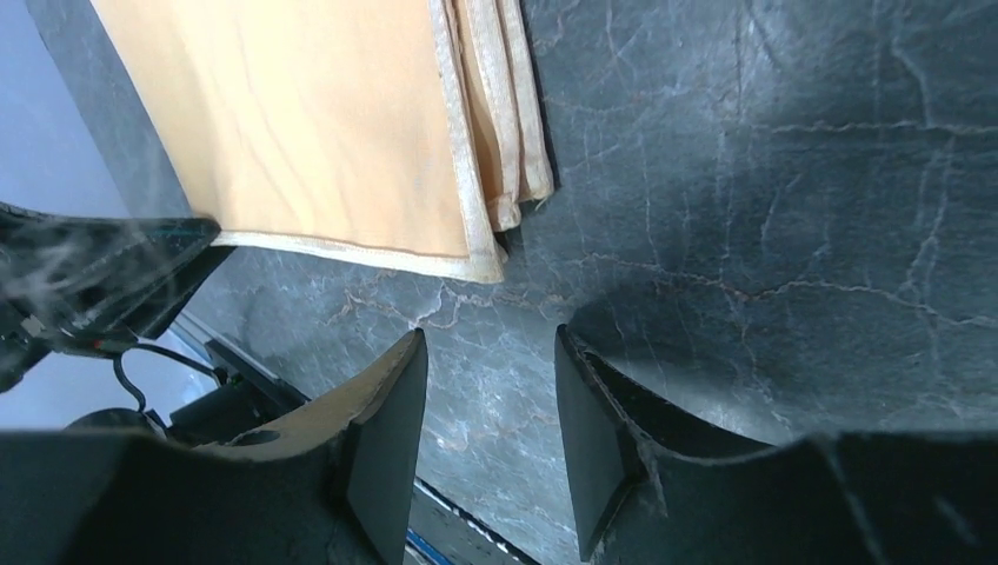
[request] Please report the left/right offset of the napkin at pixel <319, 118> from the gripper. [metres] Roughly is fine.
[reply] Close to 0.06 m left.
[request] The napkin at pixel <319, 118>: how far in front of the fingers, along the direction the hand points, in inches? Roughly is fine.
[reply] 3 in ahead.
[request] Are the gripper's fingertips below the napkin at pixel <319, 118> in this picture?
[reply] Yes.
